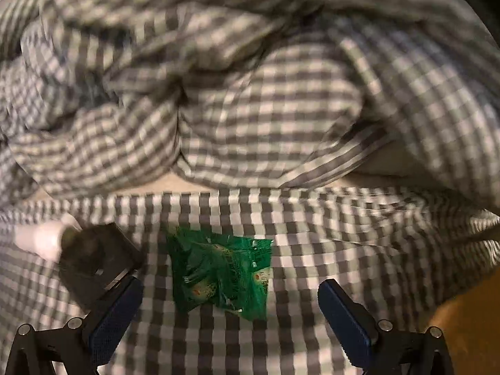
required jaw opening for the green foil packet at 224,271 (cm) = 7.2
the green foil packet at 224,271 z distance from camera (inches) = 5.6
